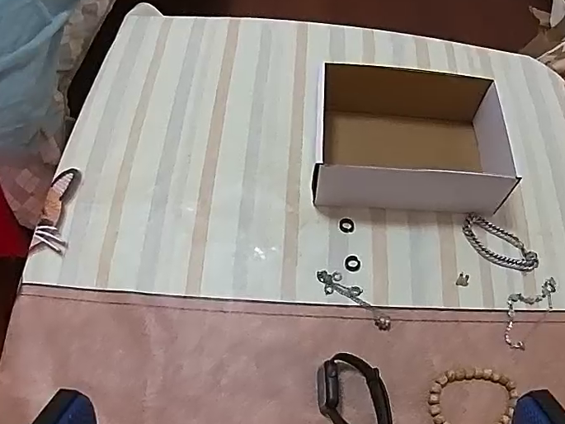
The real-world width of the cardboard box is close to 193 mm.
